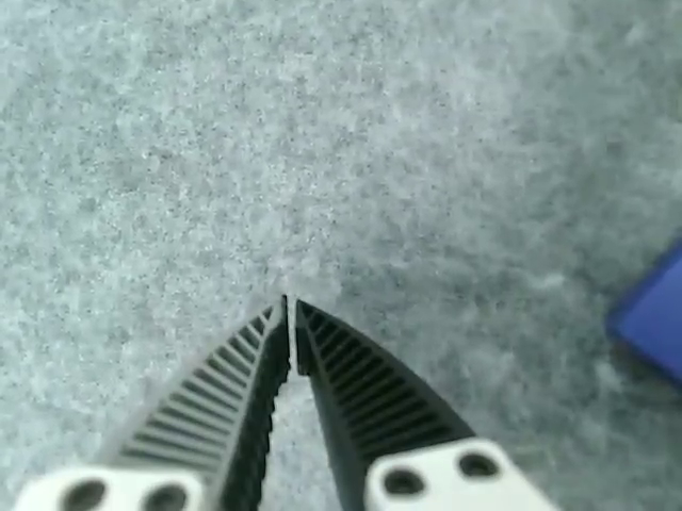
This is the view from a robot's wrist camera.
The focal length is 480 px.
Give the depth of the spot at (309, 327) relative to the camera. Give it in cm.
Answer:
11.7 centimetres.
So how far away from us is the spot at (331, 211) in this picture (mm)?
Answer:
That's 141 millimetres.
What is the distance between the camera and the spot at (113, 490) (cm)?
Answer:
It's roughly 6.8 centimetres from the lens.
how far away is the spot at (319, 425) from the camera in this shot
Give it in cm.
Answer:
13.8 centimetres from the camera.
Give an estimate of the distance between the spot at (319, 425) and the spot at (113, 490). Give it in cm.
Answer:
I'd say 7.6 centimetres.
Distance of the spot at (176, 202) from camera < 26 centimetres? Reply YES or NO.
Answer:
YES.
